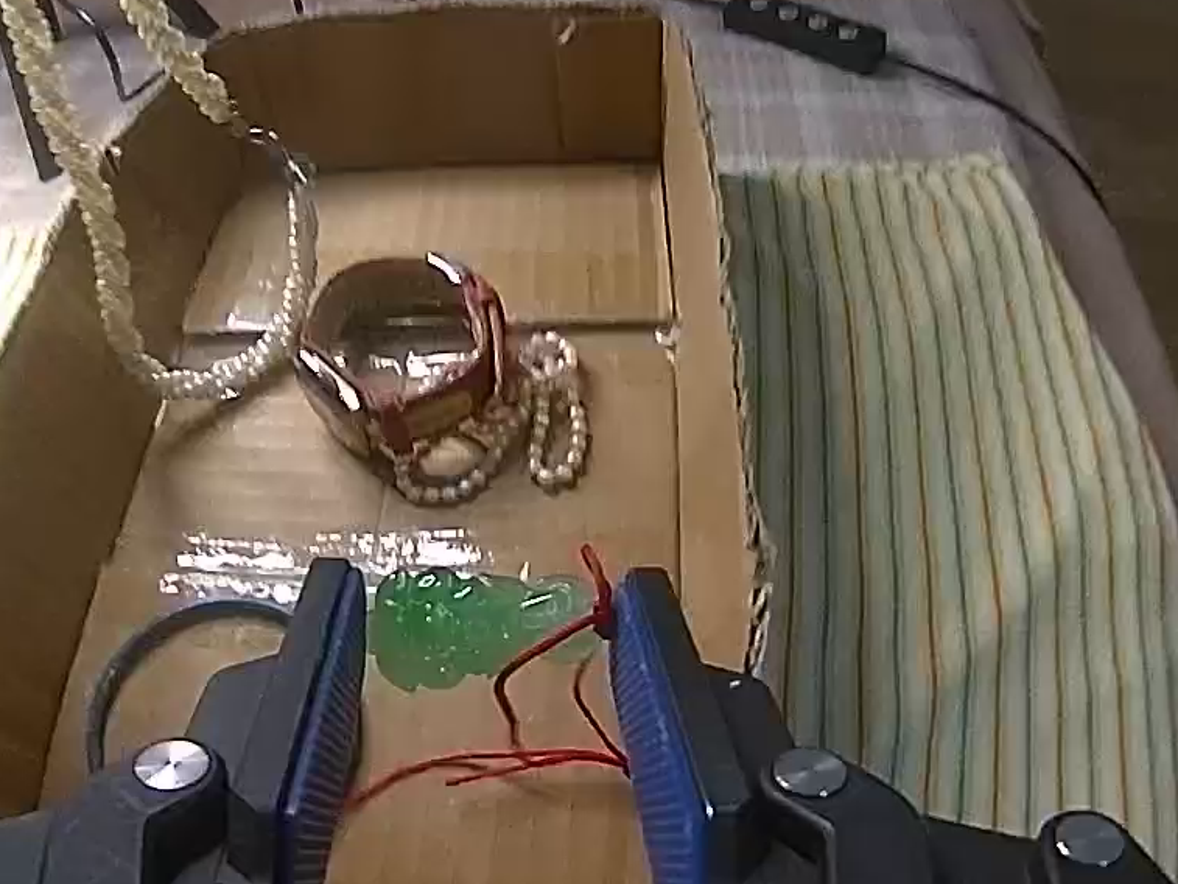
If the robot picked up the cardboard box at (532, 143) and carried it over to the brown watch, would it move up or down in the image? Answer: Down
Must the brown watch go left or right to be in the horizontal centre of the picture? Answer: Right
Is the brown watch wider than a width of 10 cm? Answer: No
